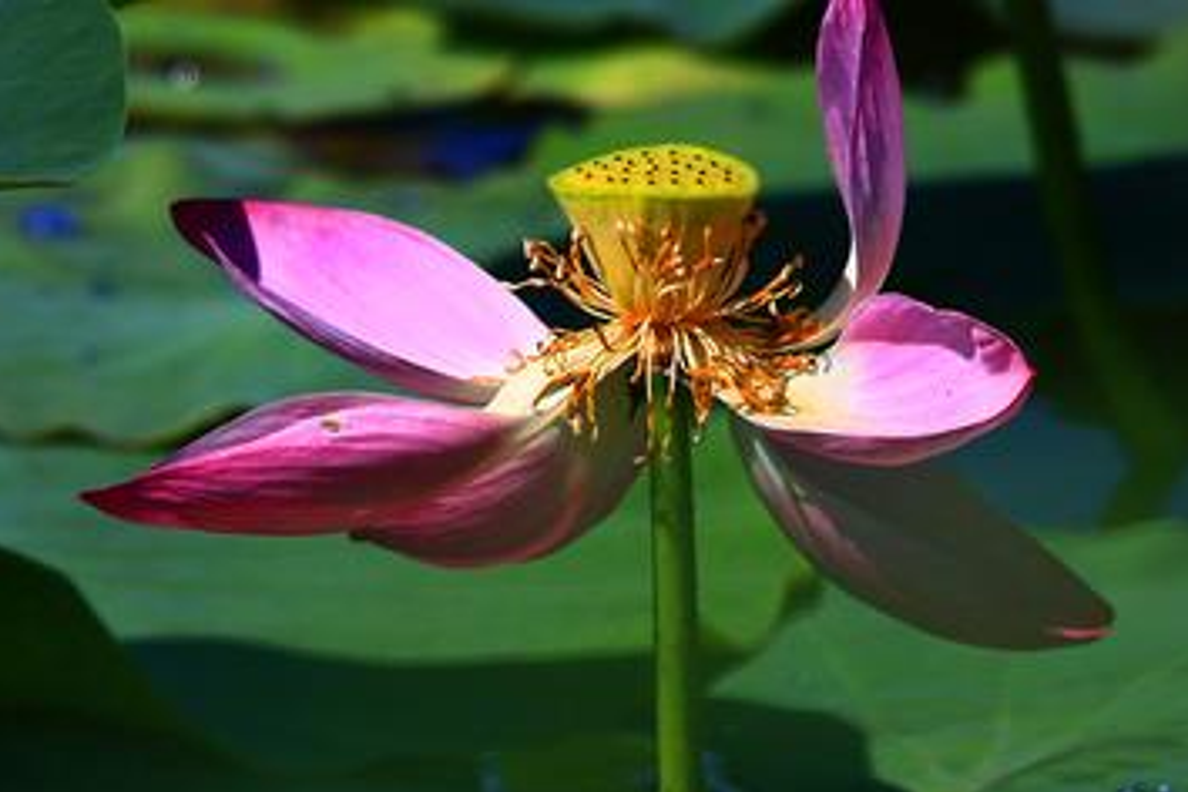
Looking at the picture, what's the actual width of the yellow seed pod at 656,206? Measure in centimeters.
About 3.3 centimeters.
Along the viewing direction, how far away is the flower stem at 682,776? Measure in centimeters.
About 97.0 centimeters.
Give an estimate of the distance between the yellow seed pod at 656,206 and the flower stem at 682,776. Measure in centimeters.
About 10.0 centimeters.
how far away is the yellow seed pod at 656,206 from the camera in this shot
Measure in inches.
About 37.8 inches.
